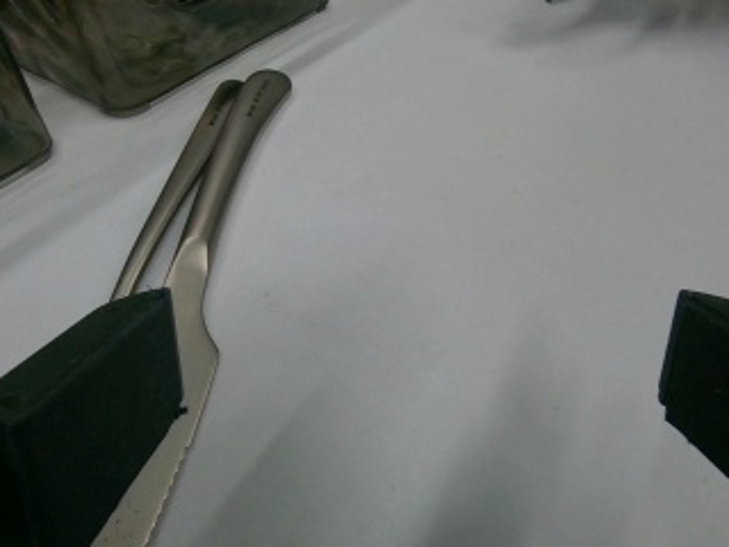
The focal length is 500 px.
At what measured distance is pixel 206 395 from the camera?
12.9 cm

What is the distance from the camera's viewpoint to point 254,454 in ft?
0.40

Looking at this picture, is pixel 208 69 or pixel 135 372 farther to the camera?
pixel 208 69

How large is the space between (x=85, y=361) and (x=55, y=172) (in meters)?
0.14

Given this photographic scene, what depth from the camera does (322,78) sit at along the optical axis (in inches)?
9.12

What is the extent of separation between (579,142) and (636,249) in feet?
0.21

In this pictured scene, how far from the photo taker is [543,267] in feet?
0.56

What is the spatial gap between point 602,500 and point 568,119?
173 mm

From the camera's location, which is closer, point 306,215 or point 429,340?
point 429,340

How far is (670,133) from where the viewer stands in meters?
0.23

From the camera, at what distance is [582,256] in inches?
6.85

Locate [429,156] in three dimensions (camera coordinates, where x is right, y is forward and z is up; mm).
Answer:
(27, 202, 48)

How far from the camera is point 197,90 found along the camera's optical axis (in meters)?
0.22

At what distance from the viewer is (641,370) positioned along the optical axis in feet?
0.48

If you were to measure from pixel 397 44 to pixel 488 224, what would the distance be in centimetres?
13.4

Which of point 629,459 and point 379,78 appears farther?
point 379,78

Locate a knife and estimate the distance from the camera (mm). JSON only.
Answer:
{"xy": [199, 283], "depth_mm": 151}

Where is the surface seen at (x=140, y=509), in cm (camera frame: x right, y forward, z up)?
(-5.0, 11.1, -5.3)
